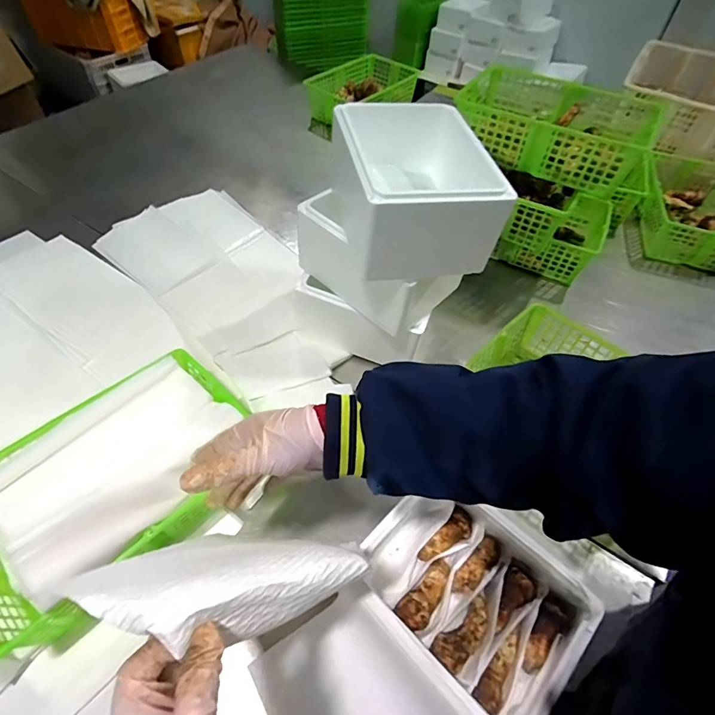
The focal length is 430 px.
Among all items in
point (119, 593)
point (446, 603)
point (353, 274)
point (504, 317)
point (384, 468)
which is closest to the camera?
point (119, 593)

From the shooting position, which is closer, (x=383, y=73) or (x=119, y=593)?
(x=119, y=593)

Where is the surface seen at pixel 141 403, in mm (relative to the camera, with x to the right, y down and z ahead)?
(-304, 65, 603)

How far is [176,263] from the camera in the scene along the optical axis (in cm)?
89.1

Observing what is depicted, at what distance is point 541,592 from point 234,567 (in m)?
0.352

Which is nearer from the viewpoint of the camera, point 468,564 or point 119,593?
point 119,593

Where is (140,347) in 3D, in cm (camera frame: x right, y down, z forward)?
(-38.9, -1.9, 77.0)

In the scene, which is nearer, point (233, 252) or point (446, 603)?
point (446, 603)

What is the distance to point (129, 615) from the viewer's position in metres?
0.263

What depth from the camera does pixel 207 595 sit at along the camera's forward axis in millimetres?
280

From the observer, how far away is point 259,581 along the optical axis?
294 millimetres

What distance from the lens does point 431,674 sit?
410 millimetres

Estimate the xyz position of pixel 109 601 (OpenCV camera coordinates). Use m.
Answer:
(-0.155, 0.152, 0.267)

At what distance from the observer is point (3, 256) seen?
900 mm

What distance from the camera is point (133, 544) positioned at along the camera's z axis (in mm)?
476

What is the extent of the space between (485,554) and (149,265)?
82.0 centimetres

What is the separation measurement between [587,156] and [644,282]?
0.356 meters

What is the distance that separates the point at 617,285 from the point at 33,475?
1072 millimetres

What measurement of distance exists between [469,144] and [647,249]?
0.731 metres

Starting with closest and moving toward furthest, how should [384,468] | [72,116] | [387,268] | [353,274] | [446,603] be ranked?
[384,468] < [446,603] < [387,268] < [353,274] < [72,116]

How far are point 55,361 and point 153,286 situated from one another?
0.223 metres

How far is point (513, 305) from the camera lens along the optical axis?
888mm

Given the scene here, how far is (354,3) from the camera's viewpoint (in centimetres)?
148.9
